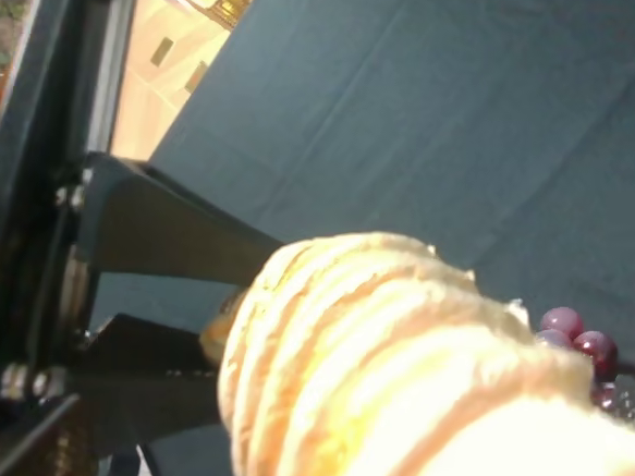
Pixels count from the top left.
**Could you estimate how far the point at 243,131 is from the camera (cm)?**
59 centimeters

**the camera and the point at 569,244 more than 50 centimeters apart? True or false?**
false

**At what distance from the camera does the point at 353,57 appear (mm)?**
527 millimeters

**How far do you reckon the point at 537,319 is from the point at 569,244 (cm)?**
4 centimeters

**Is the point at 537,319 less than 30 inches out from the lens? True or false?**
true

